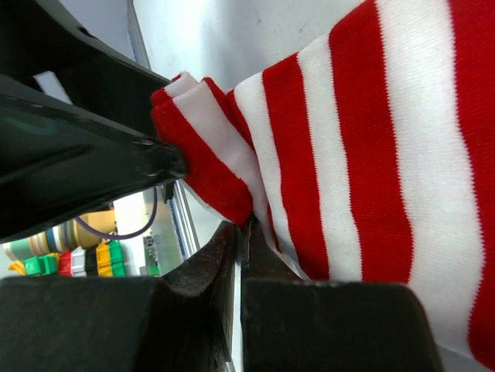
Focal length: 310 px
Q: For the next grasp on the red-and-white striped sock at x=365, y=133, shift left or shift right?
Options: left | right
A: right
